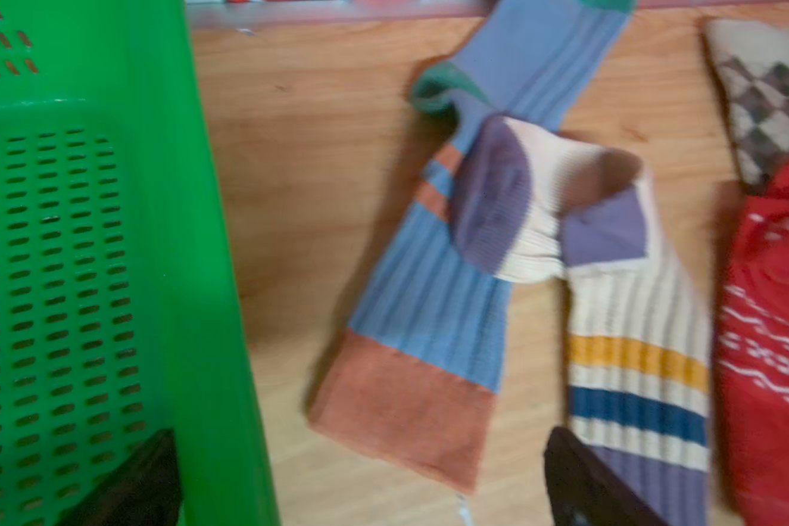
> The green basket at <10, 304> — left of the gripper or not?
yes
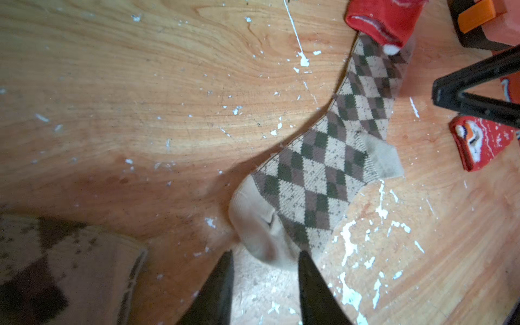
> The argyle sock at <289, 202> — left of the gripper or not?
no
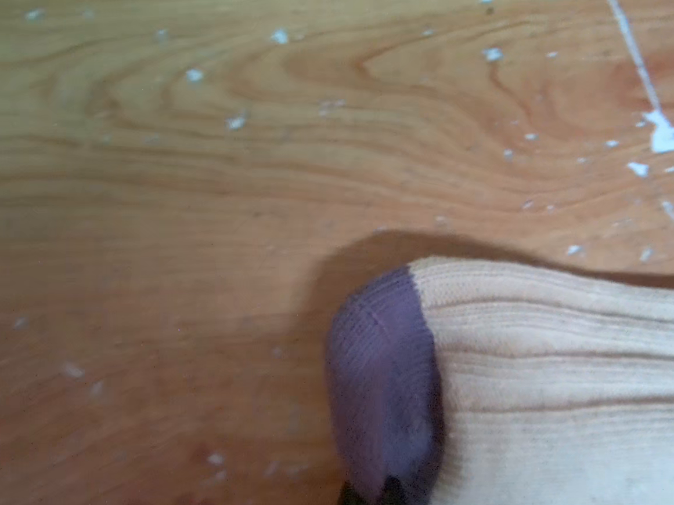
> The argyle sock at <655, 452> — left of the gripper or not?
no
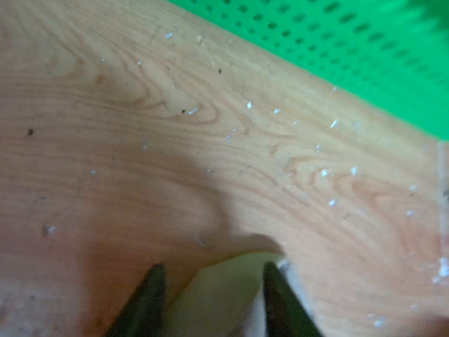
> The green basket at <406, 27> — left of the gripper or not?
no
